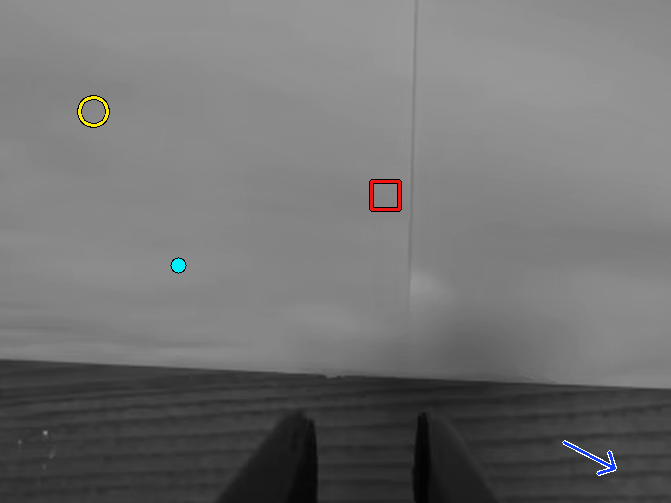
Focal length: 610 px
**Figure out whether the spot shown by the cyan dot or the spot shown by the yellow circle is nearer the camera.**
the spot shown by the yellow circle

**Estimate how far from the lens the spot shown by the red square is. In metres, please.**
about 0.206 meters

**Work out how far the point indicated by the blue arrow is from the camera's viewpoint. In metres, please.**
about 0.219 meters

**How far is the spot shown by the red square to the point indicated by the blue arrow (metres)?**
about 0.134 meters

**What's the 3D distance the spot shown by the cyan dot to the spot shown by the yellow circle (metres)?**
about 0.065 meters

